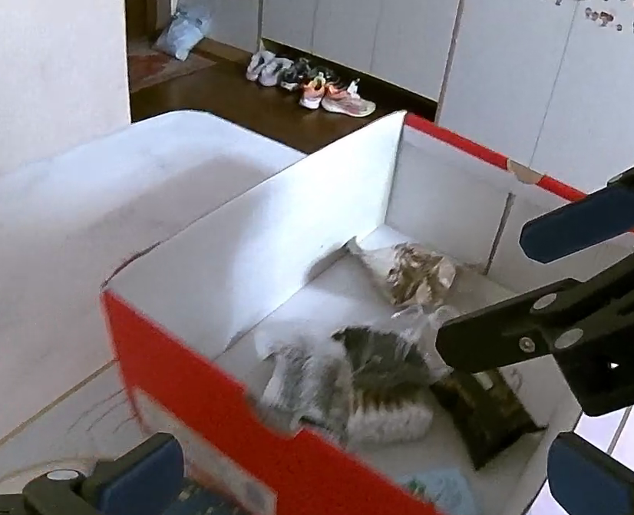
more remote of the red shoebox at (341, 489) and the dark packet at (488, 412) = the dark packet
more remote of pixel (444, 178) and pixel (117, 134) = pixel (117, 134)
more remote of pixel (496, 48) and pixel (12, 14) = pixel (496, 48)
